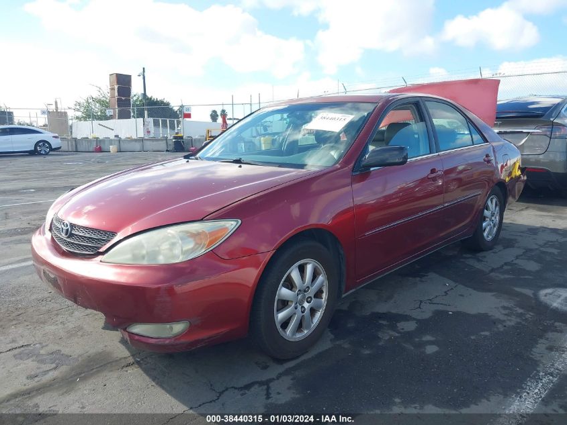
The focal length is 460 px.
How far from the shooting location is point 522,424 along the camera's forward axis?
2225mm

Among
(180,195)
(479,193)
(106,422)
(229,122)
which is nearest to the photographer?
(106,422)

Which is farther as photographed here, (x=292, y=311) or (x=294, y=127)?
(x=294, y=127)

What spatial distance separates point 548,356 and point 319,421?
1574 millimetres

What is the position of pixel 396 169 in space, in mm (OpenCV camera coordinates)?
(843, -322, 3452)

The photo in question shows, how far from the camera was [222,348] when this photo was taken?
2951mm

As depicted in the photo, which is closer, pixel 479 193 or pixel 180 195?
pixel 180 195

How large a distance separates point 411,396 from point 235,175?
1.68m

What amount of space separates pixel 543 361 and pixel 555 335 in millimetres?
432

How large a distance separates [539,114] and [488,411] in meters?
6.05

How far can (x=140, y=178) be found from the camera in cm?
321

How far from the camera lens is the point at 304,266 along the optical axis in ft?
9.09

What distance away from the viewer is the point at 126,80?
38178 millimetres

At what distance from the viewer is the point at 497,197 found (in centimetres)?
496

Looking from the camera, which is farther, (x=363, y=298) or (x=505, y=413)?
(x=363, y=298)

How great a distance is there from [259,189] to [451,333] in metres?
1.66

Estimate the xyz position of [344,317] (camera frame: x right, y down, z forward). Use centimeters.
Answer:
(45, 77, 338)

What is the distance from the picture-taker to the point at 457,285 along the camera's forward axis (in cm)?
401

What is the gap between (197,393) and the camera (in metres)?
2.48

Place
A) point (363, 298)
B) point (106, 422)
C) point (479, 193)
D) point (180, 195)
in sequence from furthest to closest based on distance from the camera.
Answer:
point (479, 193)
point (363, 298)
point (180, 195)
point (106, 422)

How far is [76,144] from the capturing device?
94.2ft

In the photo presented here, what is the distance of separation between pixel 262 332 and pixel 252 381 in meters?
0.30

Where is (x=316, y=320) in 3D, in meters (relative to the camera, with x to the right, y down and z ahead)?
(0.21, 0.68, 2.88)
